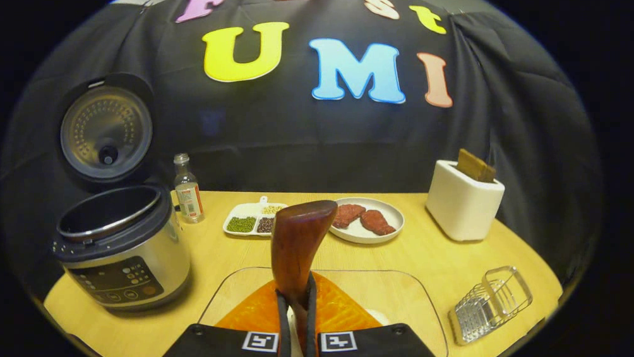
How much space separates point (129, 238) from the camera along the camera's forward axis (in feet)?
0.466

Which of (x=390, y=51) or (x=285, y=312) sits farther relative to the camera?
(x=390, y=51)

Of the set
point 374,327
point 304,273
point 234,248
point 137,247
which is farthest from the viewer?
point 234,248

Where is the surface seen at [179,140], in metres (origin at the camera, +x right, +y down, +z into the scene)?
(-0.505, -0.171, 0.620)

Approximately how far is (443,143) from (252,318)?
0.993 meters

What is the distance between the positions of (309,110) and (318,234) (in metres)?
0.672

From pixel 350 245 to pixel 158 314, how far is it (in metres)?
0.397

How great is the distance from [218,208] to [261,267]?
0.312 m

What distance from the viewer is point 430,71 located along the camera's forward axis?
69.8cm

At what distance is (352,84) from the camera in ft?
2.237

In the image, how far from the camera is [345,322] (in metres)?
0.073

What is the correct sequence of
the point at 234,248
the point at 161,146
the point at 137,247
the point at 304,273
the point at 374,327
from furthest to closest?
the point at 161,146, the point at 234,248, the point at 137,247, the point at 304,273, the point at 374,327

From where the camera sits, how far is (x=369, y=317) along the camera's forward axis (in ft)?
0.252

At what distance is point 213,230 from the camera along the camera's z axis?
43.6cm

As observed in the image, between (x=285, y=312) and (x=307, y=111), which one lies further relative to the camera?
(x=307, y=111)

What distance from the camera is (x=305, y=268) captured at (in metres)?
0.094

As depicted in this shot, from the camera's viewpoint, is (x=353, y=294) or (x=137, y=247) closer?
(x=137, y=247)

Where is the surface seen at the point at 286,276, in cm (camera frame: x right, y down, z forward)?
(-1.5, 5.7, 9.3)

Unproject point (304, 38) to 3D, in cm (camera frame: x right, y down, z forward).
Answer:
(-3.1, -61.3, 60.2)

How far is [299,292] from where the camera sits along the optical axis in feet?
0.319

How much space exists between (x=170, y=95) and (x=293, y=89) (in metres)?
0.473

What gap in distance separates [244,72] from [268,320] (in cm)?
76.0

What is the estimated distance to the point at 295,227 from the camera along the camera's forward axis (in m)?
0.085
